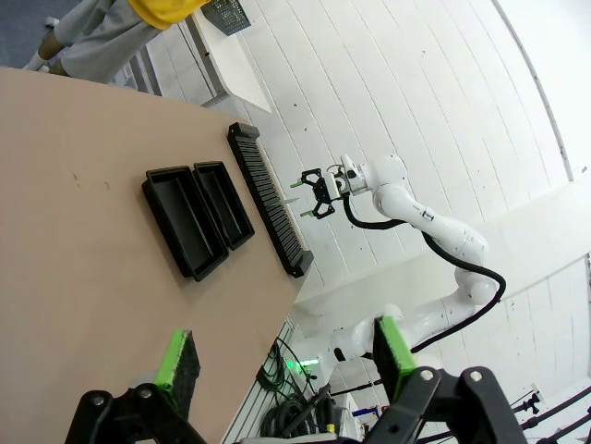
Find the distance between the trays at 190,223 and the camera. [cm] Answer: 59 centimeters
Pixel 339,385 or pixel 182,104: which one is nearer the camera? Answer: pixel 182,104
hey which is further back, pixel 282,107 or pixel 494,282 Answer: pixel 282,107
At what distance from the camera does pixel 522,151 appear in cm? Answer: 169 centimeters
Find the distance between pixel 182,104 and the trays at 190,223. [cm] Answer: 32 centimeters
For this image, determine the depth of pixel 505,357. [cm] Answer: 192 centimeters
